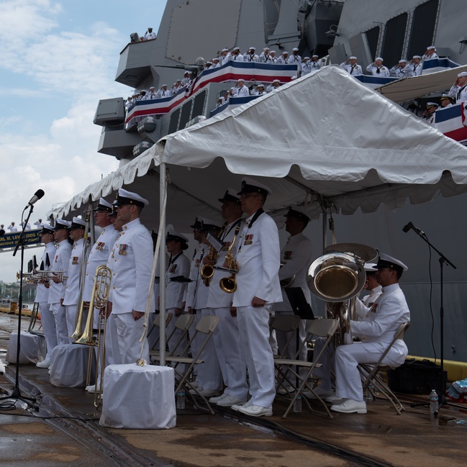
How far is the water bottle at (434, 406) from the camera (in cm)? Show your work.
Edge pixels: (433, 389), (435, 419)
Physical size parallel to the image plane ≈ 28.8 cm
Apparent size = sqrt((435 - 433)^2 + (419 - 389)^2) = 30 px
Focal length ≈ 700 px
Distance = focal length * physical size / apparent size = 700 * 28.8 / 30 = 672.0 cm
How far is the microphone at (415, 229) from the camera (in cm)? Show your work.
Edge pixels: (402, 229), (424, 232)
Physical size parallel to the image plane ≈ 25.1 cm
Apparent size = sqrt((424 - 402)^2 + (232 - 229)^2) = 22 px
Distance = focal length * physical size / apparent size = 700 * 25.1 / 22 = 798.6 cm
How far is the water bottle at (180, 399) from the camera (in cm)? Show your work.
Edge pixels: (181, 389), (181, 410)
Physical size parallel to the image plane ≈ 20.0 cm
Apparent size = 410 - 389 = 21 px
Distance = focal length * physical size / apparent size = 700 * 20.0 / 21 = 666.7 cm
